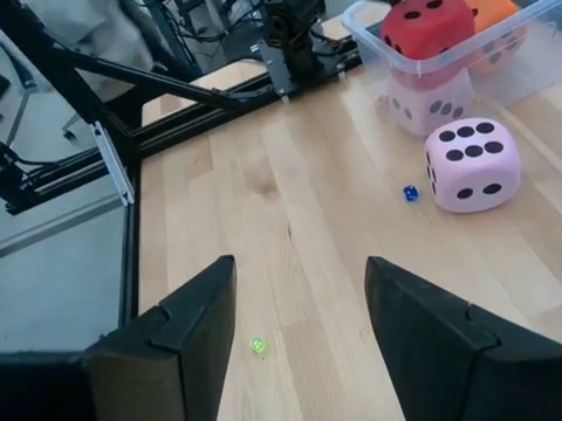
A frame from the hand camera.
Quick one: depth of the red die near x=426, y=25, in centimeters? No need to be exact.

41 centimeters

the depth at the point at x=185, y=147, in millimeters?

697 millimeters

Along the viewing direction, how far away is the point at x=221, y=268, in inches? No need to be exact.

4 inches

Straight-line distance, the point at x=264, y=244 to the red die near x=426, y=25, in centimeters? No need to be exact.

32 centimeters

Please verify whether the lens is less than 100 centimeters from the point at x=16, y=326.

no

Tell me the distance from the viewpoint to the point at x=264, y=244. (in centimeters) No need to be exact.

51 centimeters

